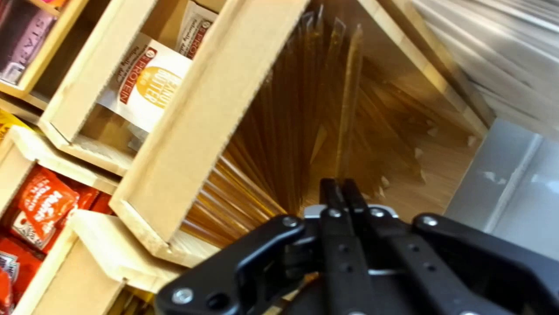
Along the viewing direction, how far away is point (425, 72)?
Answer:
About 19.1 cm.
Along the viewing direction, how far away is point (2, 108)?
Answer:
About 28.6 cm.
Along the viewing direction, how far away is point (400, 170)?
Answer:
About 24.4 cm.
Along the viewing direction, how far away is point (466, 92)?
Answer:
About 20.8 cm.
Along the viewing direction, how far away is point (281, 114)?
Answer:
About 19.5 cm.
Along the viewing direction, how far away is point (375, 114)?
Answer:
About 22.1 cm.
